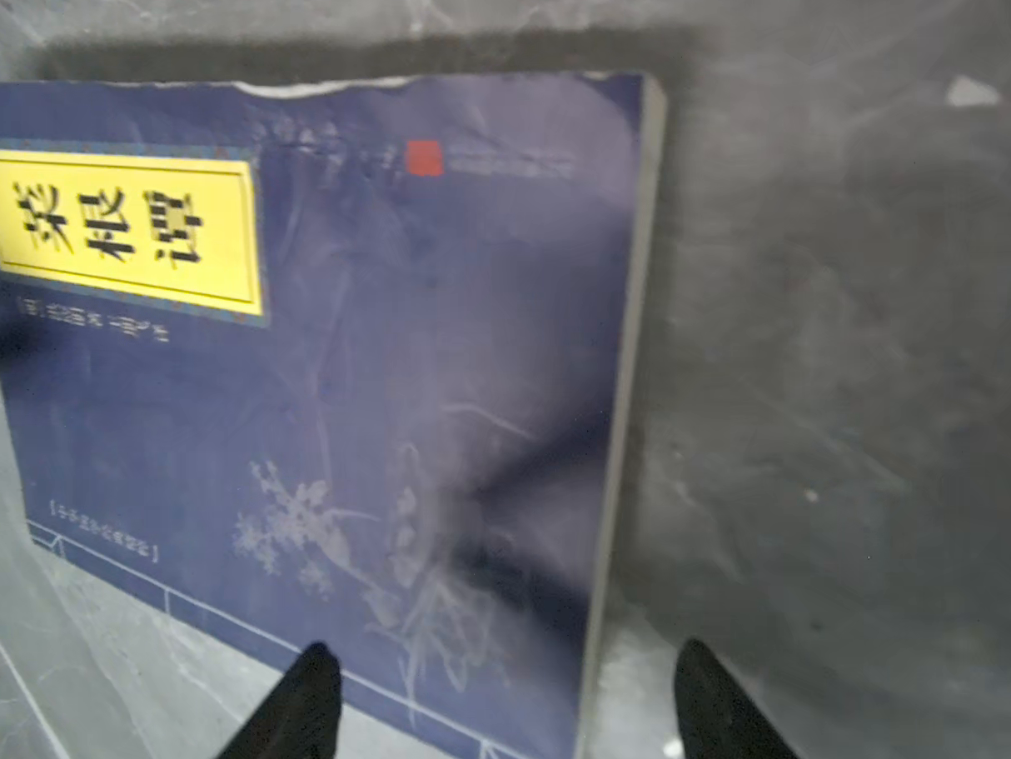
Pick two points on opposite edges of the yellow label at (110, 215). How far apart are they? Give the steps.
Real span: about 3.2 cm
Edges: (107, 289), (114, 155)
Span in pixels = sqrt((114 - 107)^2 + (289 - 155)^2) = 134 px
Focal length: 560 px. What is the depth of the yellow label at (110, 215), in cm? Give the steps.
Distance from the camera = focal length * real span / span in pixels = 560 * 3.2 / 134 = 13.4 cm
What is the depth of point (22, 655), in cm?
21.4
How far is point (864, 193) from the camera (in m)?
0.087
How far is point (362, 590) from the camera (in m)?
0.129
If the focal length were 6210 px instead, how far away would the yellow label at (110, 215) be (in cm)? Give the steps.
Distance from the camera = focal length * real span / span in pixels = 6210 * 3.2 / 134 = 148.3 cm
